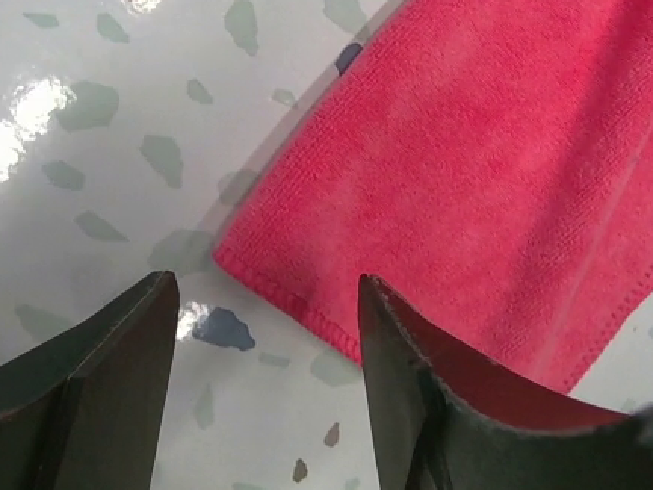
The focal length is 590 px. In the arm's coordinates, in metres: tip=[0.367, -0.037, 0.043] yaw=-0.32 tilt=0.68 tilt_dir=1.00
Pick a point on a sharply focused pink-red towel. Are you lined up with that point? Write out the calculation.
Sharply focused pink-red towel: at (528, 144)
Spot straight below the gripper: (251, 252)
Offset right in the picture ~ 0.092 m
Offset up in the picture ~ 0.031 m
Picture right, in the arm's axes = (cos(yaw), sin(yaw)) = (cos(-0.32), sin(-0.32)) = (0.949, -0.315)
Picture up, in the arm's axes = (-sin(yaw), cos(yaw)) = (0.315, 0.949)
Move = offset right * picture right + offset up * picture up = 0.092 * (0.949, -0.315) + 0.031 * (0.315, 0.949) = (0.097, 0.000) m
New position = tip + move = (0.367, -0.037) + (0.097, 0.000) = (0.464, -0.037) m
Length of the move = sqrt(0.097**2 + 0.000**2) = 0.097 m
Lined up (within 0.02 m)? 0.097 >= 0.02, so no
